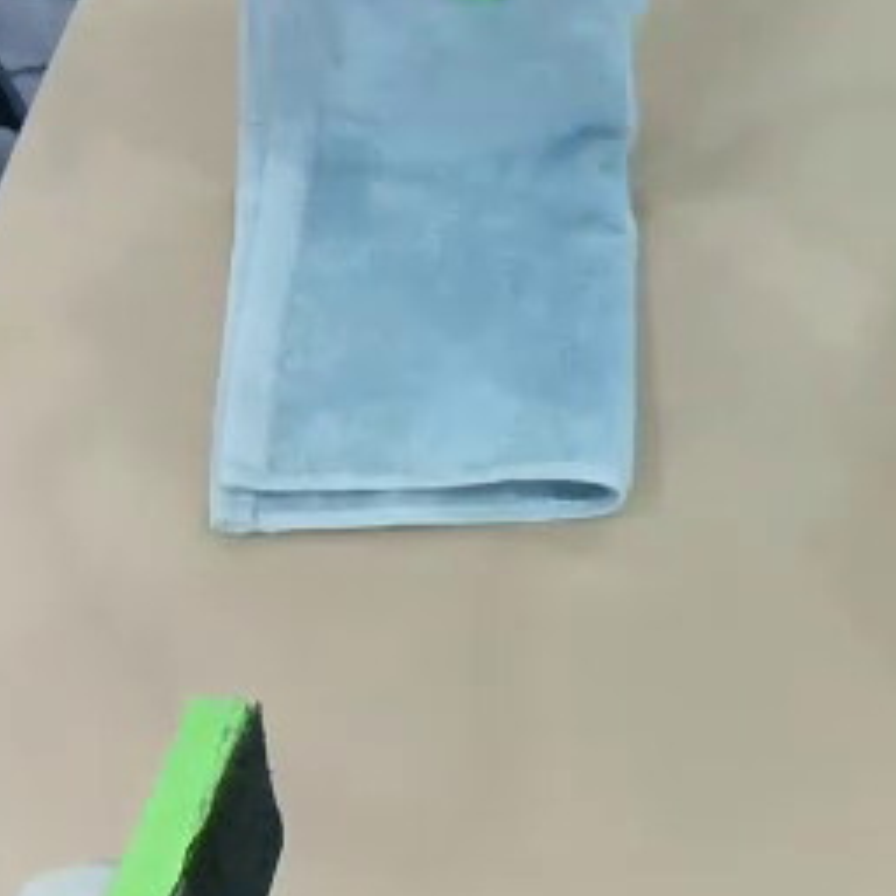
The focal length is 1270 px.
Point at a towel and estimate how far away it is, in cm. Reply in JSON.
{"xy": [428, 341], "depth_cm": 53.4}
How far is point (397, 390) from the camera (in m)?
0.520
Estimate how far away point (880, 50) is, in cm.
65.9
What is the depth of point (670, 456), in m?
0.520
